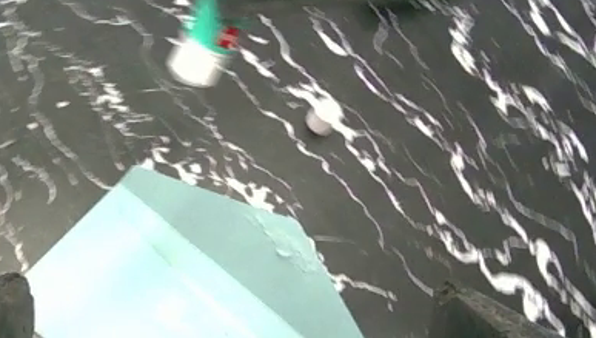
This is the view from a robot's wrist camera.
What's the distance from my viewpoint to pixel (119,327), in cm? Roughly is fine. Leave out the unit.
40
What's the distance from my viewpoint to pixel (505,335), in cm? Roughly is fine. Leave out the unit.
11
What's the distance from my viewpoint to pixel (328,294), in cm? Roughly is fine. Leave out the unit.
46
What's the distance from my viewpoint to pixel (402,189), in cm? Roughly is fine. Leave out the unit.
53
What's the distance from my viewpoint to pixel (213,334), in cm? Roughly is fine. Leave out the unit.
42
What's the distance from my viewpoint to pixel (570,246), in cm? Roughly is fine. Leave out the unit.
56
